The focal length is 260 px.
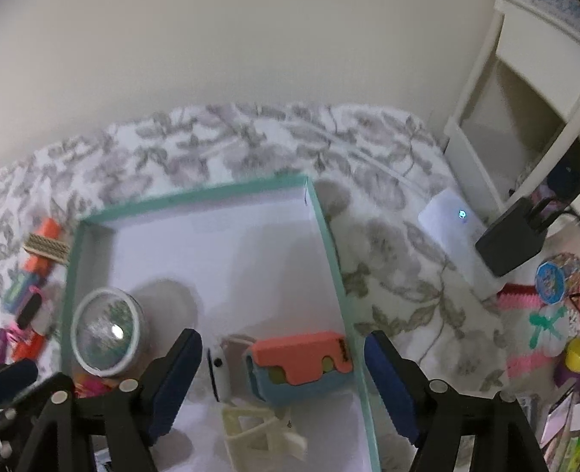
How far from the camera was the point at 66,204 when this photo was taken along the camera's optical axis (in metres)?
0.240

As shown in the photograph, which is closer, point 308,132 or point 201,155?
point 201,155

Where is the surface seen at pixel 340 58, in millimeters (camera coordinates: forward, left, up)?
(304, -72, 249)

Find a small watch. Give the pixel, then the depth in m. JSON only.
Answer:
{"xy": [218, 373], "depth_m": 0.138}

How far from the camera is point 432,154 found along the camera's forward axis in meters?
0.313

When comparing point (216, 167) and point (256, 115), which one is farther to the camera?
point (256, 115)

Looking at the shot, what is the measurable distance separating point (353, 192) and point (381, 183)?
0.039m

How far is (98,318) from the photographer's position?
15.5 centimetres

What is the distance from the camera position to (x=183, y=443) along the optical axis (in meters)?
0.136

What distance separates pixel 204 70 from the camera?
1.003ft

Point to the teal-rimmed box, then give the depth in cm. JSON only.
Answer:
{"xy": [325, 235], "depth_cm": 20.6}

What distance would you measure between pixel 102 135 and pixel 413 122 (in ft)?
1.566

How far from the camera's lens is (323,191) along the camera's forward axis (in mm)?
259

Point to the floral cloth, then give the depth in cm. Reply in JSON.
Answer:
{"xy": [405, 260], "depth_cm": 22.6}

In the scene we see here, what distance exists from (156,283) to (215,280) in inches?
2.10

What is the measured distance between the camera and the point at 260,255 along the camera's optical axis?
21.8cm

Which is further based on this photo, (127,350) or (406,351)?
(406,351)

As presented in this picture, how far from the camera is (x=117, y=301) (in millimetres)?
162

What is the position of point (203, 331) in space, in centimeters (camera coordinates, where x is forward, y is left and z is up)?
(18.3, 6.5, -7.2)

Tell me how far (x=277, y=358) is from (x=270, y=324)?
0.165 ft
